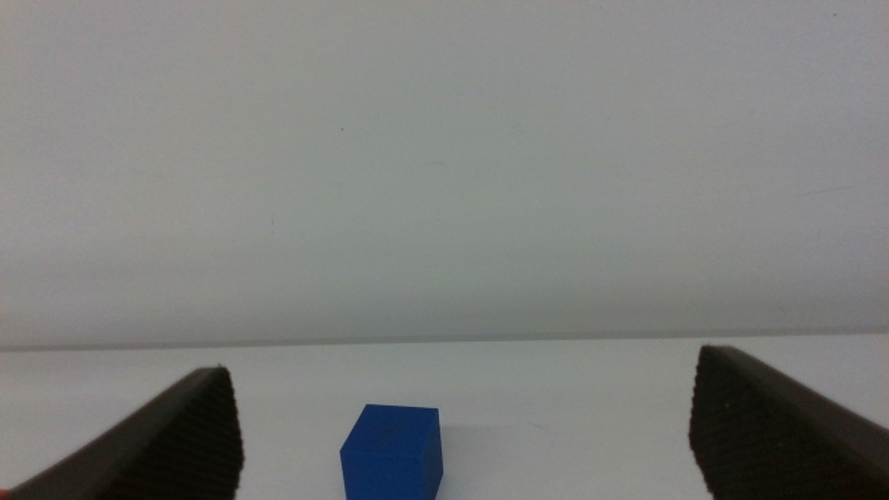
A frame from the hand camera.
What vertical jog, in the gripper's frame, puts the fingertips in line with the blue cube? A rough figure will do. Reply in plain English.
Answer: I'd say 170 millimetres down.
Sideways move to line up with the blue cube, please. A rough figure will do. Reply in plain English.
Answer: 37 millimetres left or so.
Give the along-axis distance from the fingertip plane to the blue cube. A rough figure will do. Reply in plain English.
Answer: The blue cube is 210 millimetres ahead.
